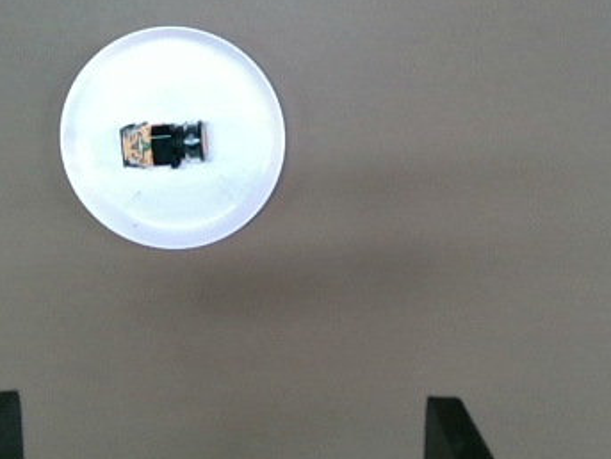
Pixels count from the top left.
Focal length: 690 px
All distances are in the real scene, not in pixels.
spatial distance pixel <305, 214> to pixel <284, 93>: 11 cm
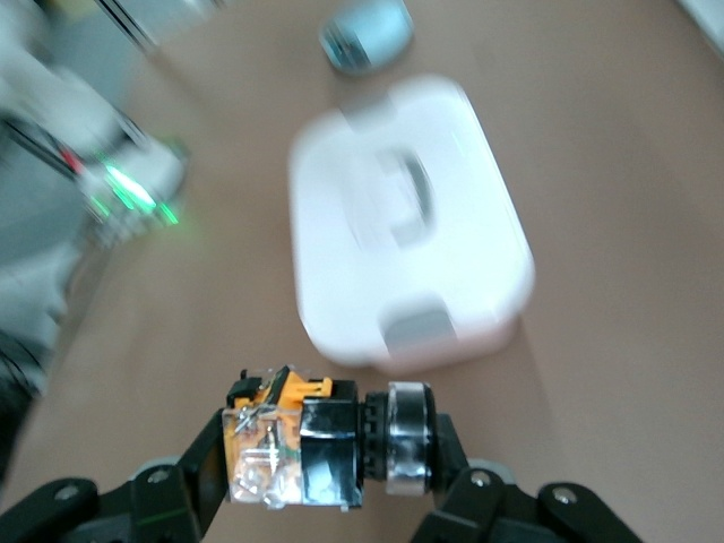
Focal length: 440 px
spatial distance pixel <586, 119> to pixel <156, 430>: 77 cm
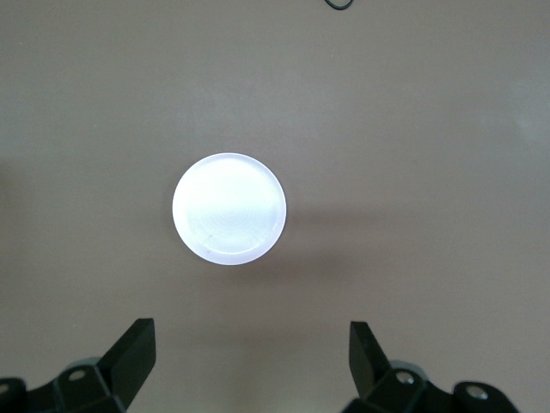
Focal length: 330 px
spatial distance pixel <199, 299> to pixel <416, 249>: 39 cm
